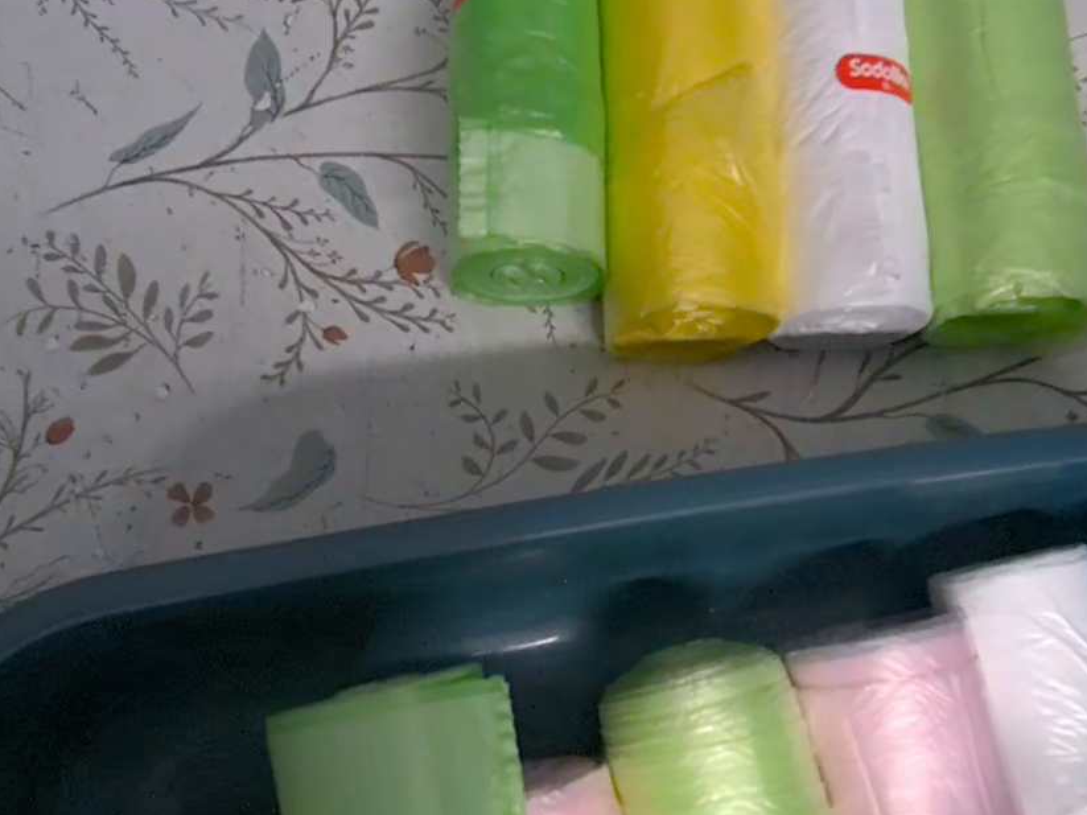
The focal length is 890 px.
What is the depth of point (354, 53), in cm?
26.3
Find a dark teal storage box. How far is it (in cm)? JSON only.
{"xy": [69, 753], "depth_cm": 20.9}
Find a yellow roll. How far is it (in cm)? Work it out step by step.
Position in the image: (694, 296)
Edge pixels: (604, 103), (772, 99)
Apparent size = √((772 − 604)² + (103 − 99)²) = 168 px
Physical size ≈ 4.6 cm
Depth = focal length × physical size ÷ apparent size = 890 × 4.6 ÷ 168 = 24.4 cm
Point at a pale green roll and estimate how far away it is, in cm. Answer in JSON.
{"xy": [703, 725], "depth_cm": 19.6}
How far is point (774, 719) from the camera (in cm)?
20.3
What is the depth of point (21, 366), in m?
0.235
